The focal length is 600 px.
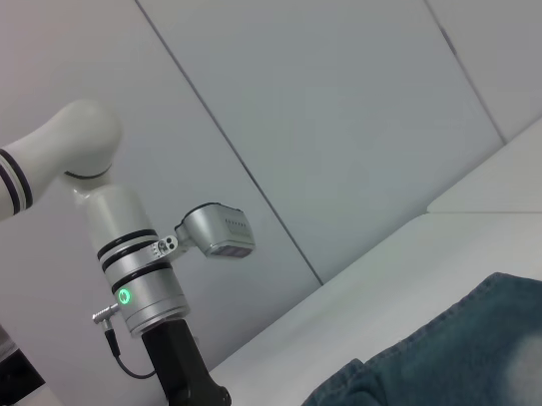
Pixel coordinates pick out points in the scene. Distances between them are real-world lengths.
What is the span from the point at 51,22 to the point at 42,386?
3.280 ft

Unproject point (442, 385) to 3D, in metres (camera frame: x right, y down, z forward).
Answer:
(0.146, 0.155, 0.516)

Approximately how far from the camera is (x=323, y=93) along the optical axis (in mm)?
925

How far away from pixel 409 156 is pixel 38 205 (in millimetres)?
558

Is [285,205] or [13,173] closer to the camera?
[13,173]

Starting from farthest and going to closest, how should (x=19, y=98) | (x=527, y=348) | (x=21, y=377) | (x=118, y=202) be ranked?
(x=21, y=377), (x=19, y=98), (x=118, y=202), (x=527, y=348)

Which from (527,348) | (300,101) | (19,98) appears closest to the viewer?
(527,348)

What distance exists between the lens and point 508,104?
100.7 cm

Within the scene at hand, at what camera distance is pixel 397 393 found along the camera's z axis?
54.0 centimetres

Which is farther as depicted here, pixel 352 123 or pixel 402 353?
pixel 352 123

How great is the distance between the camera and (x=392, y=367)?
0.581m

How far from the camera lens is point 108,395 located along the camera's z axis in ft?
2.775

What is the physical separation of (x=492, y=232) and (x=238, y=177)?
1.200 feet

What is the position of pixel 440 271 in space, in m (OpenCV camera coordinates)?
(0.203, 0.083, 0.724)

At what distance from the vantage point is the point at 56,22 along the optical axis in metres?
0.823

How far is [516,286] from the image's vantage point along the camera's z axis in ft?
1.893

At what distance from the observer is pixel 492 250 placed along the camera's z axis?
691 mm

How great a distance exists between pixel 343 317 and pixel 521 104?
51.3cm

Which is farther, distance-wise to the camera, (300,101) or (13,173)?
(300,101)

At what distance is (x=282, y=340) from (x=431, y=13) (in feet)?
1.841

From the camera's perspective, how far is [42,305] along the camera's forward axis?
2.683ft

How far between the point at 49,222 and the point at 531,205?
61.8 centimetres

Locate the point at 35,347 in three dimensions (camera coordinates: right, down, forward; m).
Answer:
(-0.313, 0.193, 0.818)
